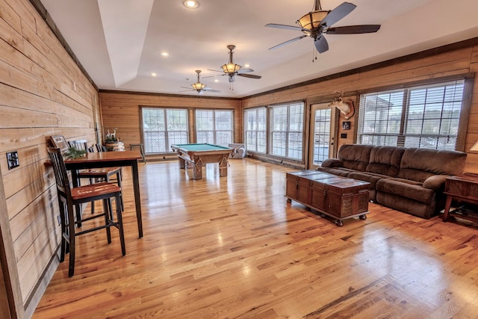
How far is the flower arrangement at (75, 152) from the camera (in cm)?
245.3
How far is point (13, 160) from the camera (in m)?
1.557
